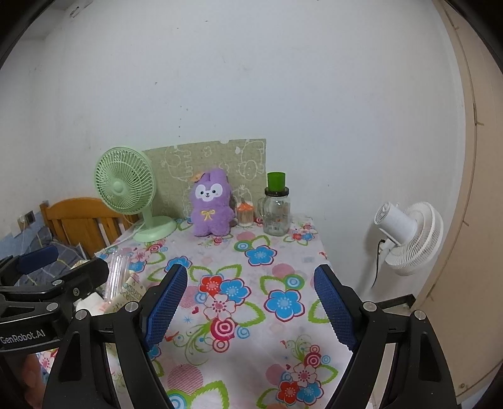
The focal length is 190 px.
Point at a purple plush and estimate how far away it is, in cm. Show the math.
Location: (212, 215)
Edge pixels: (192, 205), (229, 201)
Apparent span = √((229 − 192)² + (205 − 201)²) = 37 px
Physical span ≈ 11.8 cm
Distance = focal length × physical span / apparent span = 190 × 11.8 / 37 = 60.6 cm
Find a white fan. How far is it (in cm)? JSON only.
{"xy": [414, 232], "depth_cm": 48.8}
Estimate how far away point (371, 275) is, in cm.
82.6
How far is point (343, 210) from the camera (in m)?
0.696
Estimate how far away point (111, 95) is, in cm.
53.1
